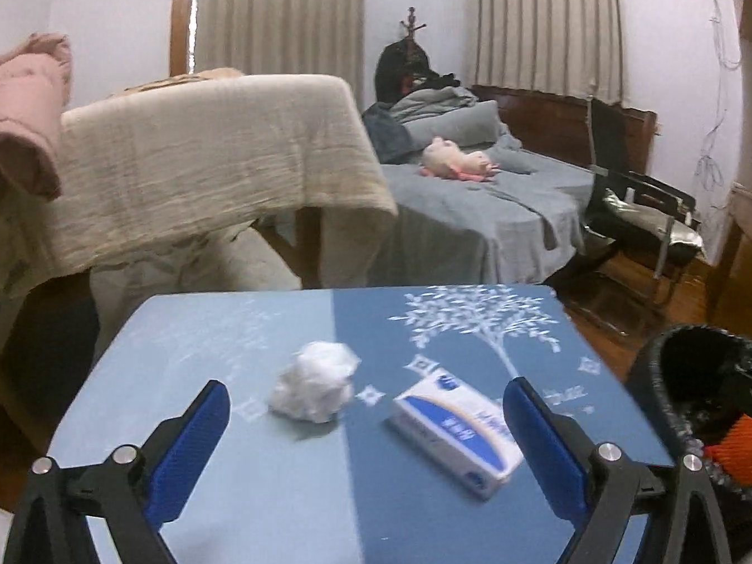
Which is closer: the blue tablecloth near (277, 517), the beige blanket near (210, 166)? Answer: the blue tablecloth
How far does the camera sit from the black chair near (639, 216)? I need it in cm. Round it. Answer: 101 cm
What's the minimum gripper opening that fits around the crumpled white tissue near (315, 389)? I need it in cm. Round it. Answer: 5 cm
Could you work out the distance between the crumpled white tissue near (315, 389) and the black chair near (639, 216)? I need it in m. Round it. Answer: 1.41 m
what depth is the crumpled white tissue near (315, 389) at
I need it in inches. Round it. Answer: 9 in
